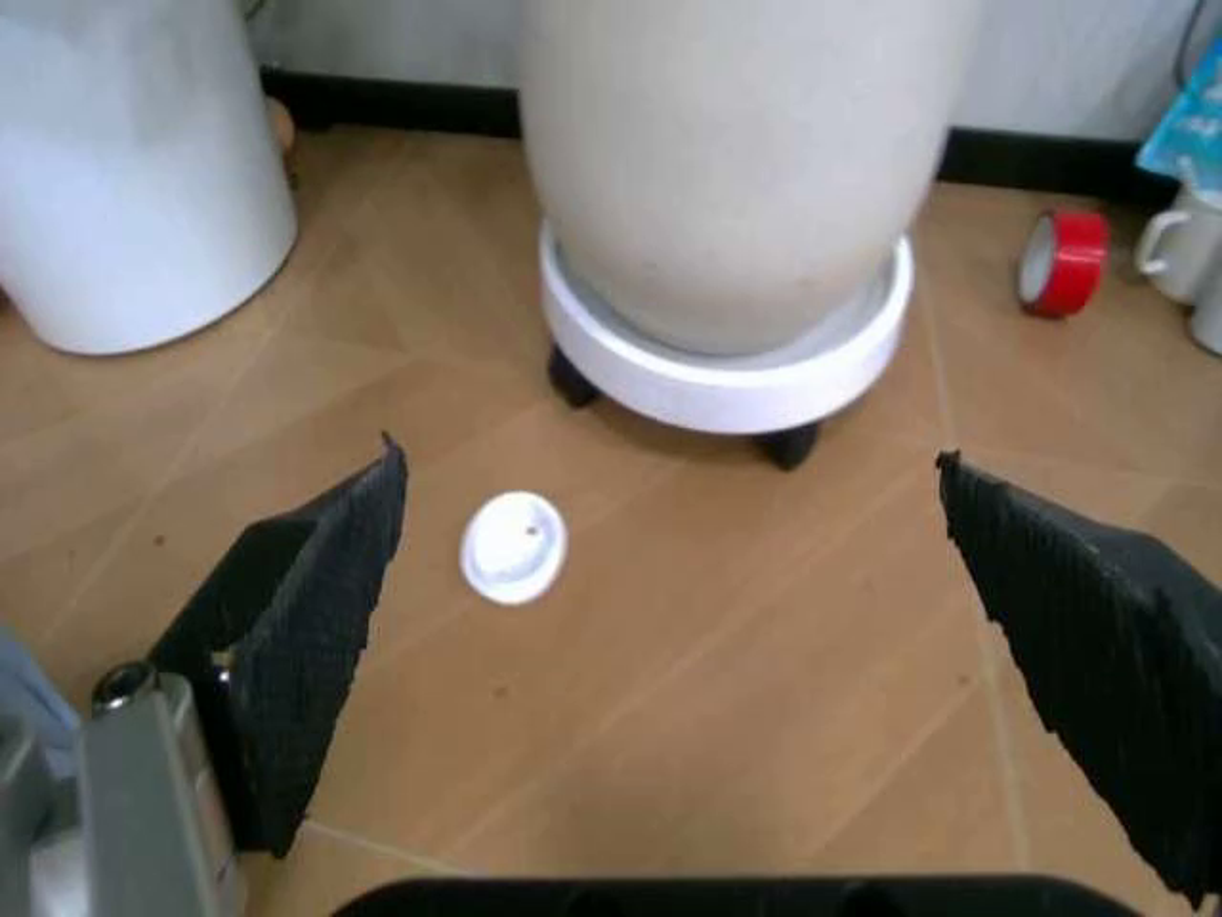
From this photo, how wide is the small white round lid?
(A) 20.8 cm
(B) 9.5 cm
Answer:
B
What's the camera's distance to the white pot?
(A) 44.1 cm
(B) 26.3 cm
Answer:
A
I want to know how far the red tape roll is from the camera.
(A) 69.9 cm
(B) 119.7 cm
Answer:
A
